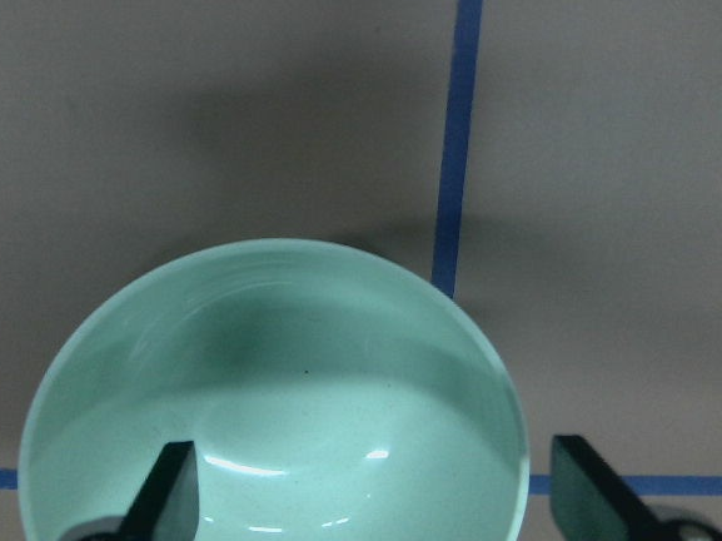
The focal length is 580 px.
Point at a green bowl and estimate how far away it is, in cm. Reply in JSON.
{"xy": [344, 403], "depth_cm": 22.6}
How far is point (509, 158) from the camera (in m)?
0.225
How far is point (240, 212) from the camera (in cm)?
22.3
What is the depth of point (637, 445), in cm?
25.1
